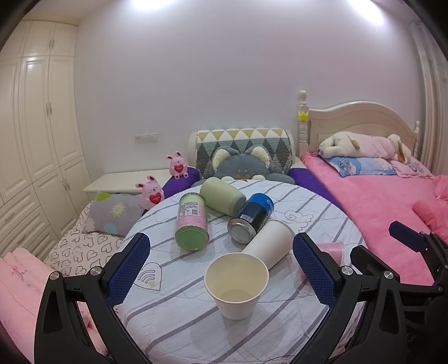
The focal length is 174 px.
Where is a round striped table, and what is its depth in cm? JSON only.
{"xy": [179, 316], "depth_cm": 19.2}
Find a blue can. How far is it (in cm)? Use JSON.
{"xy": [252, 217], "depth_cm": 32.1}
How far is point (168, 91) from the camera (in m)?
1.18
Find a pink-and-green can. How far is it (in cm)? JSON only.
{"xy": [192, 221], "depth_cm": 31.1}
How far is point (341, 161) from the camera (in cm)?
93.1
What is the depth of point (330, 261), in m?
0.07
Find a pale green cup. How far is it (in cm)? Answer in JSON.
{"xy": [222, 196], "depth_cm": 41.2}
